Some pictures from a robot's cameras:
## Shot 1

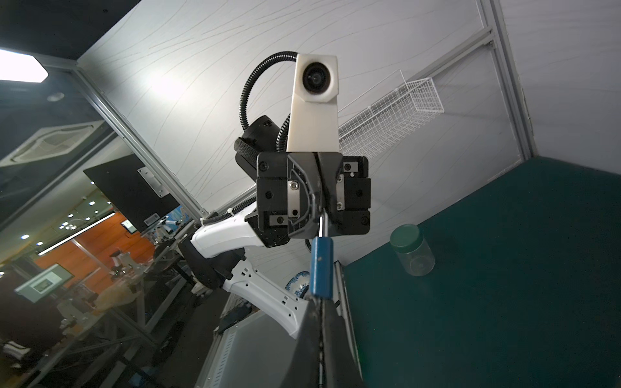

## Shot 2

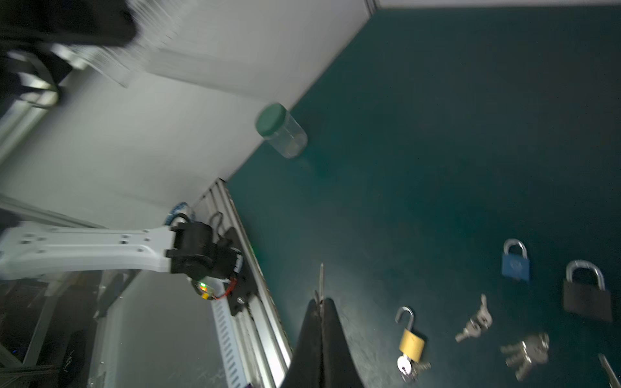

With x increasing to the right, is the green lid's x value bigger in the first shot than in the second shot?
Yes.
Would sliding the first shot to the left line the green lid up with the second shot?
Yes.
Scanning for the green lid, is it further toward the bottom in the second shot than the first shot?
No.
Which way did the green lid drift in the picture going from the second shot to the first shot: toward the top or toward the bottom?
Toward the bottom.
